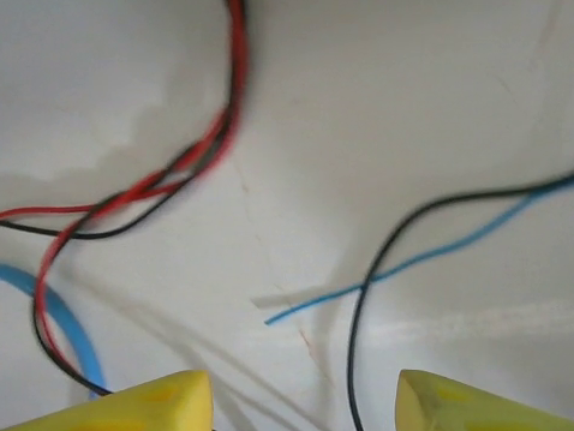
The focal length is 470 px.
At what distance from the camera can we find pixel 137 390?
0.266ft

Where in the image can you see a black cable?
(351, 348)

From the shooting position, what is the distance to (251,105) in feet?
0.67

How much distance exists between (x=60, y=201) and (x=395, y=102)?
0.18m

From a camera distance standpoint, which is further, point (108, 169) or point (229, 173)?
point (108, 169)

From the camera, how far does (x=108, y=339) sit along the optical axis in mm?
261

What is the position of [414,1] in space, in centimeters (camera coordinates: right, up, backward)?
(4.7, 7.8, -17.2)

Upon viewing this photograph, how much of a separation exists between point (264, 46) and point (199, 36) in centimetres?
3.1

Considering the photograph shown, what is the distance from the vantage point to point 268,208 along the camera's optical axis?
0.21 m

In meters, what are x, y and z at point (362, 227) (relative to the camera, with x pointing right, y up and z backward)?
(0.031, -0.005, -0.197)

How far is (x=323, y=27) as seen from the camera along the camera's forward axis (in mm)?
186

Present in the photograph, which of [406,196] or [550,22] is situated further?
[406,196]

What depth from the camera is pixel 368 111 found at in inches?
7.34

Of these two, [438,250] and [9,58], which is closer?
[438,250]

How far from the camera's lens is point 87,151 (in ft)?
0.78

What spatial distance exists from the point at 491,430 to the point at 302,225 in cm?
14.1

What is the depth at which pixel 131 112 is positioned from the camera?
0.23 metres

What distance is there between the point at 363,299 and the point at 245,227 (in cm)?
6.2
